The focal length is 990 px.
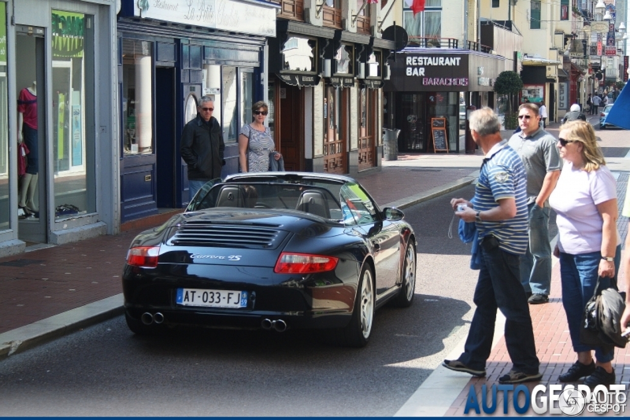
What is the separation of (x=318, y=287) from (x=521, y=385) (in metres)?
1.55

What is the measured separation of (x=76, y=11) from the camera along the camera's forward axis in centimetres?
1297

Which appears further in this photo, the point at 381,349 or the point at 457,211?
the point at 381,349

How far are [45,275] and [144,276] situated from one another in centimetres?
359

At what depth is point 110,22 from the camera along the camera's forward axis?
13516 millimetres

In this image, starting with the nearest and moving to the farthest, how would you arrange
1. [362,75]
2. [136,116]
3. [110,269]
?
[110,269] → [136,116] → [362,75]

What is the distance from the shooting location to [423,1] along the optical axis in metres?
29.8

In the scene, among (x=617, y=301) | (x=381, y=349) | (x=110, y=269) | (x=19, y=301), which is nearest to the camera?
(x=617, y=301)

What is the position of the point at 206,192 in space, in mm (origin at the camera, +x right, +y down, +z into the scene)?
(-901, -149, 8250)

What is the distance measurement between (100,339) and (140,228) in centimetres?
679

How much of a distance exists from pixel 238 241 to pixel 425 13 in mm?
37123

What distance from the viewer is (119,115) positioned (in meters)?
13.9

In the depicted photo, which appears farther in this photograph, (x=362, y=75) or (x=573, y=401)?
(x=362, y=75)

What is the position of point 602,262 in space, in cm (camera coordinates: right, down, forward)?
(168, 31, 581)

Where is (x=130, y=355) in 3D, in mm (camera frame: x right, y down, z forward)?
(-1310, 1033, 7062)

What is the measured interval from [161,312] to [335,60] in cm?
1809

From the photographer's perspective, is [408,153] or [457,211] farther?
[408,153]

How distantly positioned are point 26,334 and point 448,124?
30700 millimetres

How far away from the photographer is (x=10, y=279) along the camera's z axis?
9891 millimetres

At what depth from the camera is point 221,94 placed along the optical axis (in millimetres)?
17750

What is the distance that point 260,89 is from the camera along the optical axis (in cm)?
1988

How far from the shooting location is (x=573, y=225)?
237 inches

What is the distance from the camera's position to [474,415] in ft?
18.2
